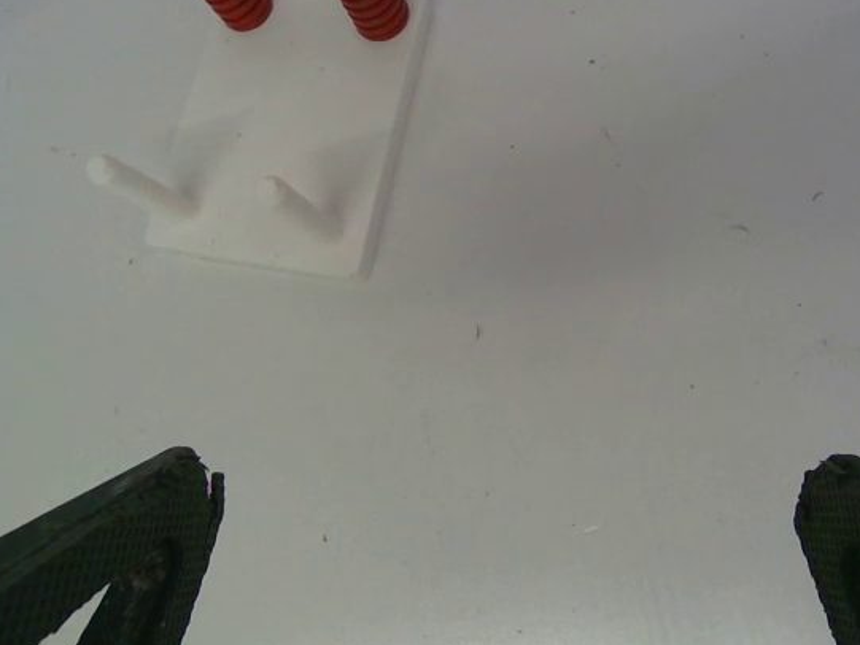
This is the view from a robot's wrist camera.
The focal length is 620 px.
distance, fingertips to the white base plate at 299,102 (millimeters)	286
